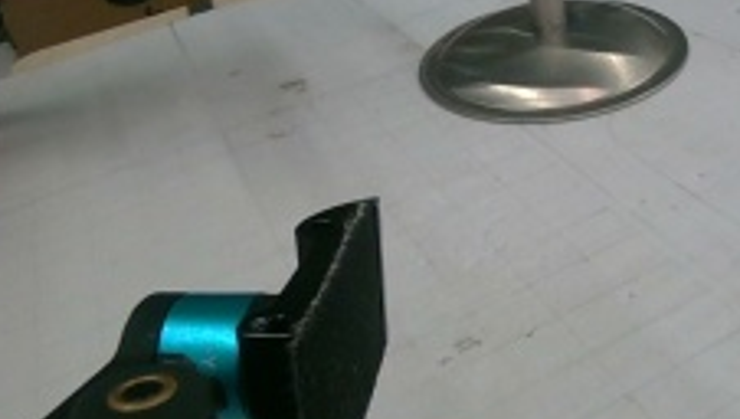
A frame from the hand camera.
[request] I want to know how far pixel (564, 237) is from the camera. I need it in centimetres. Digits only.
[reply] 26.5
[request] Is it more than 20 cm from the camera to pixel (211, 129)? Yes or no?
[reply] yes
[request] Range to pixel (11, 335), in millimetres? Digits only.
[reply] 301
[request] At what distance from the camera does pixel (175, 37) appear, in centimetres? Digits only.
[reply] 54.2
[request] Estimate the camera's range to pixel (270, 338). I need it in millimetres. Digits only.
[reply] 74
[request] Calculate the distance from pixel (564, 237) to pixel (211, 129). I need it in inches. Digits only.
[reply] 8.7
